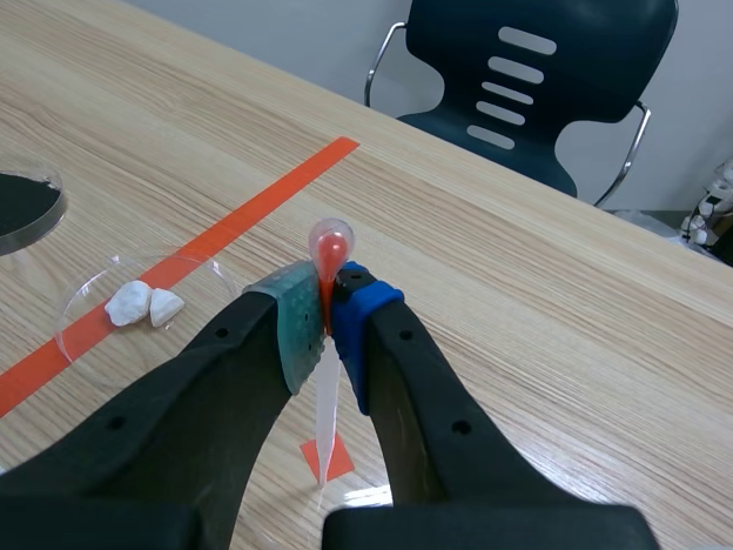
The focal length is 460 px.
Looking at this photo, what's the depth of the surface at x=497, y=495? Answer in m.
Maybe 0.055 meters.
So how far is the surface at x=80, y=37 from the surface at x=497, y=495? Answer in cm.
About 57.2 centimeters apart.
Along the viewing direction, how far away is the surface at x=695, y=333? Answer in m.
Somewhere near 0.309 meters.
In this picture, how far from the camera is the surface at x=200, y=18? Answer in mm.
936 millimeters, roughly.
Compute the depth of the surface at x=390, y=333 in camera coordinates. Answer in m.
Roughly 0.090 meters from the viewpoint.
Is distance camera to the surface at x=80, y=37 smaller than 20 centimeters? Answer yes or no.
No.
